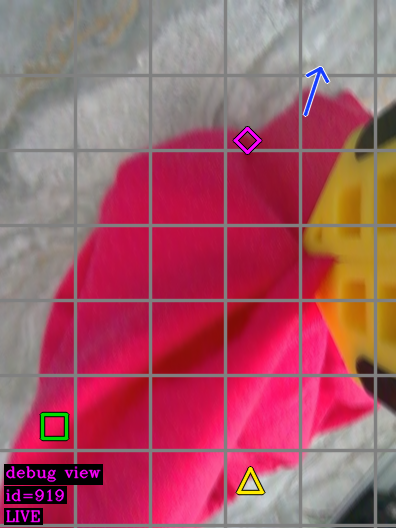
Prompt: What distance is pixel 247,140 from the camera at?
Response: 19.9 centimeters

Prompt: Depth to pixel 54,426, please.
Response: 9.6 centimeters

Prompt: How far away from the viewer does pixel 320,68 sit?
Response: 19.5 centimeters

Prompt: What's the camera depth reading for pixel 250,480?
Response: 34.8 centimeters

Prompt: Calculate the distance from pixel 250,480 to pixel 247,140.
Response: 34.8 centimeters

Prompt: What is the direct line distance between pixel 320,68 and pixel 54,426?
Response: 22.8 centimeters

